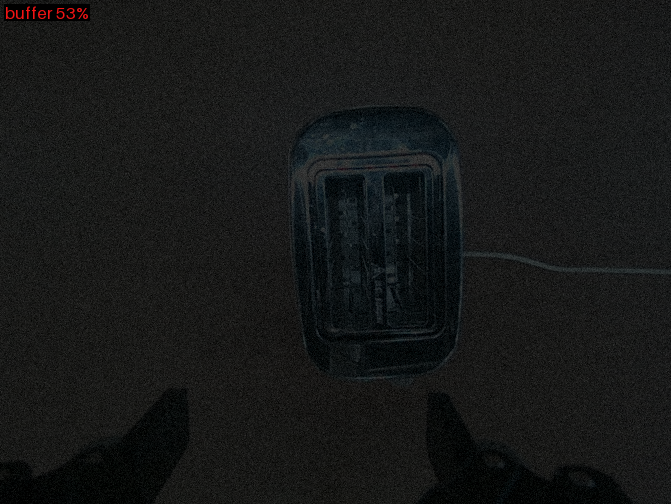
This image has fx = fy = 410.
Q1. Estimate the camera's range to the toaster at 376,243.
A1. Somewhere near 37.1 centimetres.

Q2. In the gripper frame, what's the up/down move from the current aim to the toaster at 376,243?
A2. Should be 4.5 centimetres up.

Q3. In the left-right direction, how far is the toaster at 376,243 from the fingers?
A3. 4.8 centimetres right, roughly.

